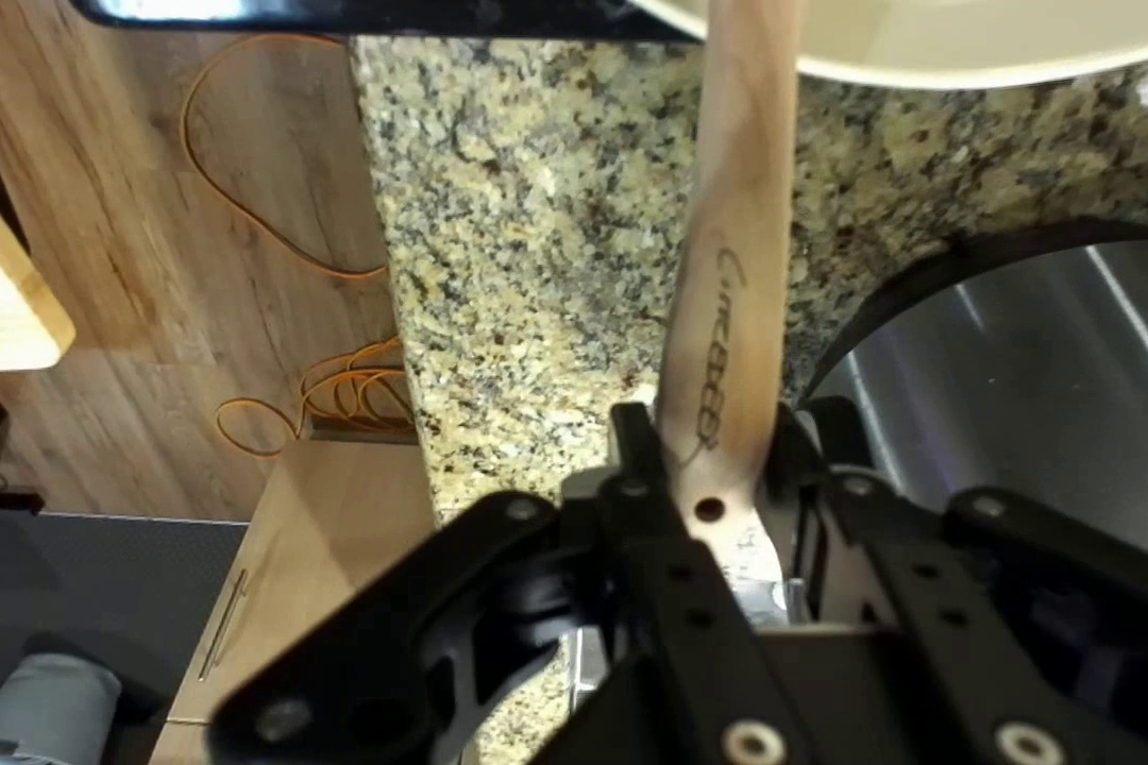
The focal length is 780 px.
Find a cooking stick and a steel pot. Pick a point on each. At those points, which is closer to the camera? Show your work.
Cooking stick: pixel (731, 309), depth ≈ 14.6 cm
Steel pot: pixel (1040, 373), depth ≈ 27.2 cm
Compare the depths: 14.6 < 27.2
Answer: cooking stick
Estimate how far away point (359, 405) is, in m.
1.739
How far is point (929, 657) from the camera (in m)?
0.081
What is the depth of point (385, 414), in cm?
175.7
